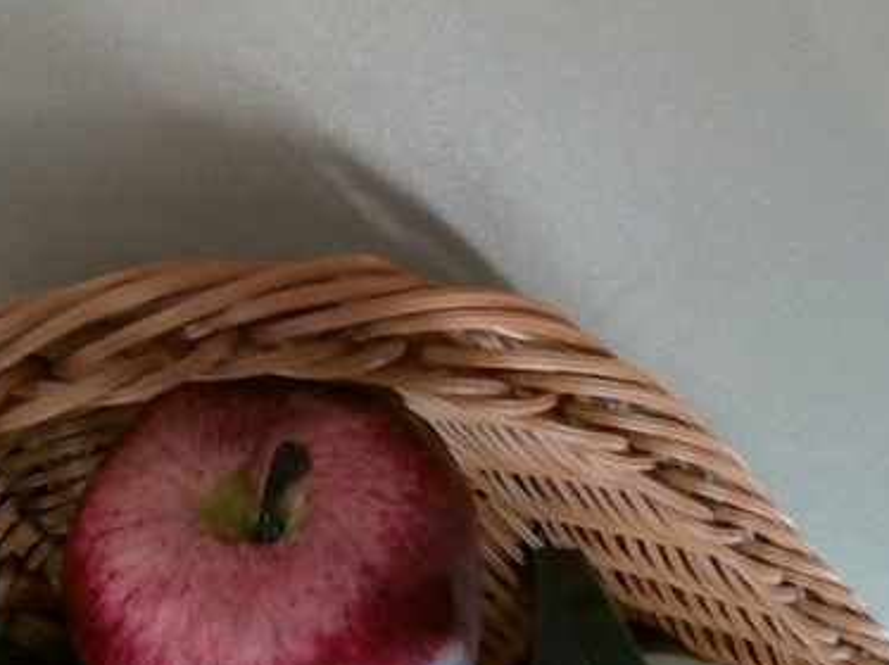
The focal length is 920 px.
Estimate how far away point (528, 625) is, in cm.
21.5
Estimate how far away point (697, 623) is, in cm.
19.4
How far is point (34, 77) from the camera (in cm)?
17.4
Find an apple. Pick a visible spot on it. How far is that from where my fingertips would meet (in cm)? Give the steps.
Where the fingertips would meet: pixel (263, 600), depth ≈ 16.4 cm
Apple: pixel (274, 556), depth ≈ 14.2 cm
Forward = object depth - fingertip depth = 14.2 - 16.4 = -2.2 cm
Right of the fingertips ≈ 0.3 cm
Down from the fingertips ≈ -1.5 cm
Total distance = √(forward² + right² + down²) = √((-2.2)² + 0.3² + (-1.5)²) = 2.7 cm
